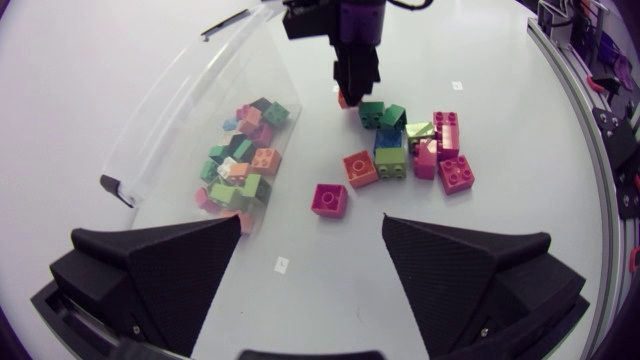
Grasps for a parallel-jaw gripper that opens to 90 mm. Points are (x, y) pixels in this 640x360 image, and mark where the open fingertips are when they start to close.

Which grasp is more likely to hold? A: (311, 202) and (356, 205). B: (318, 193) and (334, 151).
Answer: A

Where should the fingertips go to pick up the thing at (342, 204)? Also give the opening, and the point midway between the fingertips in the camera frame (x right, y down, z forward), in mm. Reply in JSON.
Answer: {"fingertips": [[322, 227], [339, 180]], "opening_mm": 60, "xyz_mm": [24, 46, 253]}

